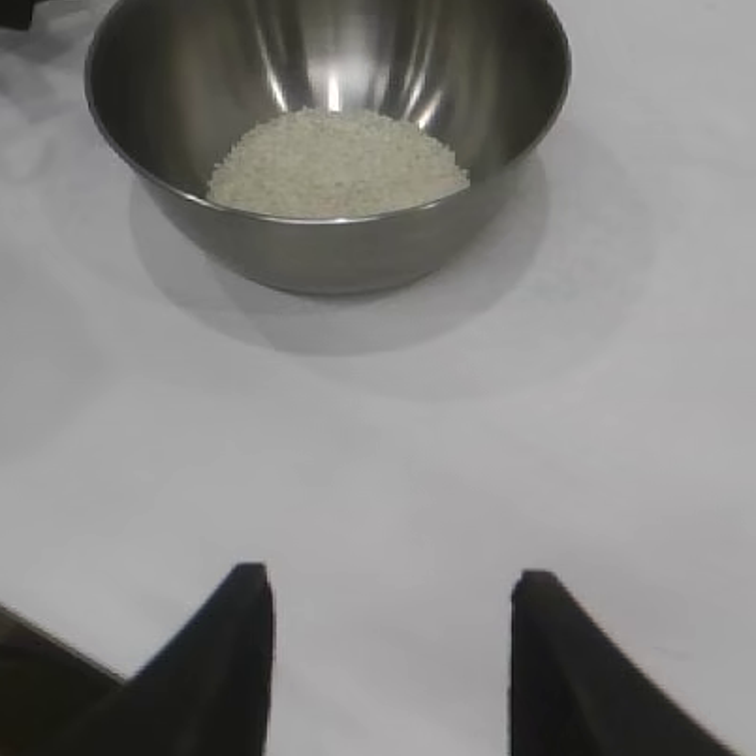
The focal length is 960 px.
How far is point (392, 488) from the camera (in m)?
0.326
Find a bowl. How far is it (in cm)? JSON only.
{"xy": [220, 44], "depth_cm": 39.5}
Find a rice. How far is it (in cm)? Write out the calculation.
Position in the image: (313, 162)
Opposite edges: (222, 163), (456, 163)
Span in the image = 456 − 222 = 234 px
Actual span ≈ 9.7 cm
Depth = focal length × actual span ÷ span in the image = 960 × 9.7 ÷ 234 = 39.8 cm
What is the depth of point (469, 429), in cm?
34.0
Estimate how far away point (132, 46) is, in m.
0.360
